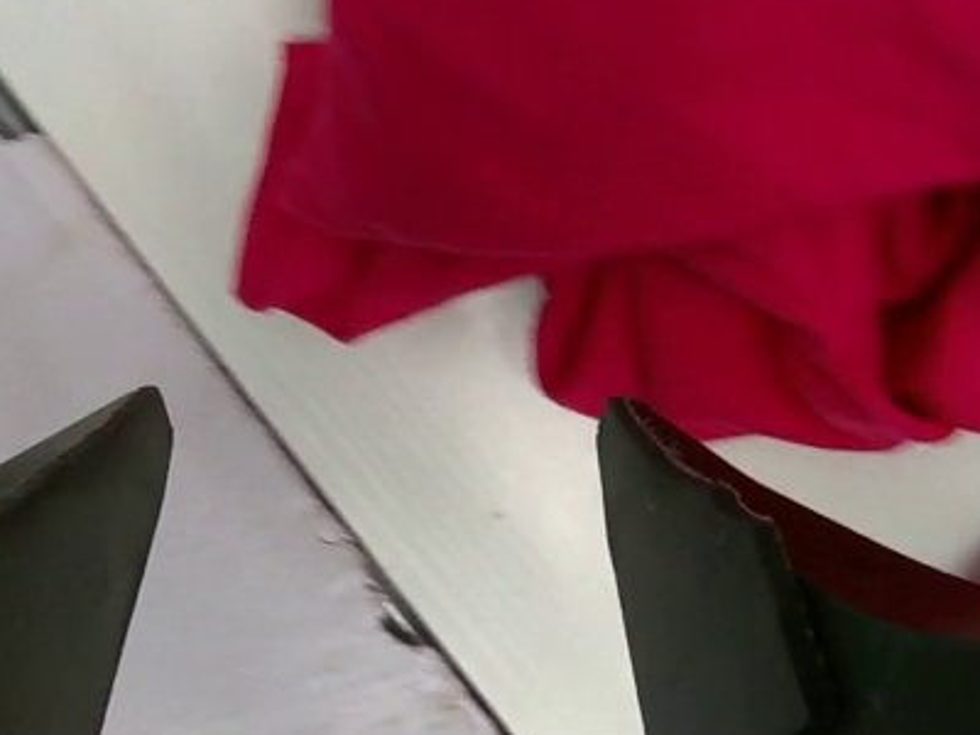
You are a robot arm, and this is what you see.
Q: Is the red cloth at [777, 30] within 1 inch of the gripper's line of approach? Answer in JSON.
A: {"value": false}
